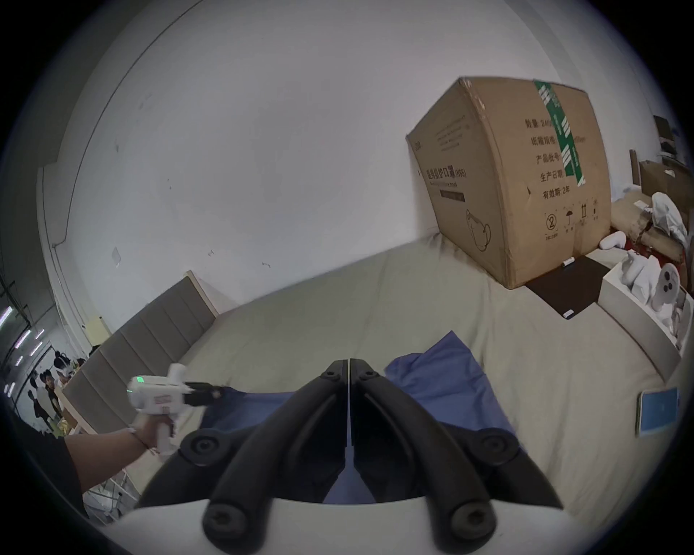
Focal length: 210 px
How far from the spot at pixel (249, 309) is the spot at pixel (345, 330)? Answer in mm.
760

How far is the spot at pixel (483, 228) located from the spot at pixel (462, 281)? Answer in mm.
157

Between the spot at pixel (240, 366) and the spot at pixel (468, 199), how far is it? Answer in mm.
866

